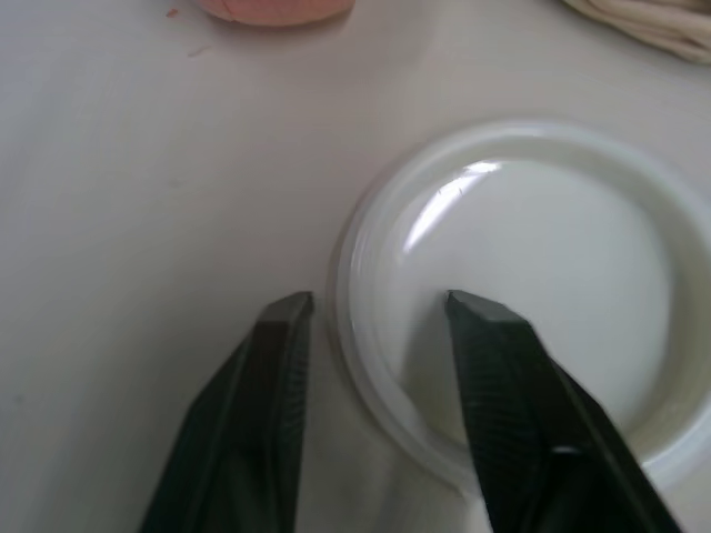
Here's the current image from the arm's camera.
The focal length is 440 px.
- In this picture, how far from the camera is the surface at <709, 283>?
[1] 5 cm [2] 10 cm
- 2
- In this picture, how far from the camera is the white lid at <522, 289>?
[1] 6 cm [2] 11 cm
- 2
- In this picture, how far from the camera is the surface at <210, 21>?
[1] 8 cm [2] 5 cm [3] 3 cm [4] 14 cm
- 4
